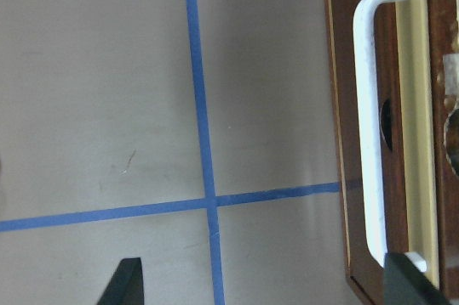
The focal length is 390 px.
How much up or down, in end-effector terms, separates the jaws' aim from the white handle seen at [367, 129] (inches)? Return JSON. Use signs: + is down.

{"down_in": -1.8}

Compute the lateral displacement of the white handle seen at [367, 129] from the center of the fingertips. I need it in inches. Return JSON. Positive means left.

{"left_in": -2.6}

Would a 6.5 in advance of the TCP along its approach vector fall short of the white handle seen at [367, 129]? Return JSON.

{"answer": false}

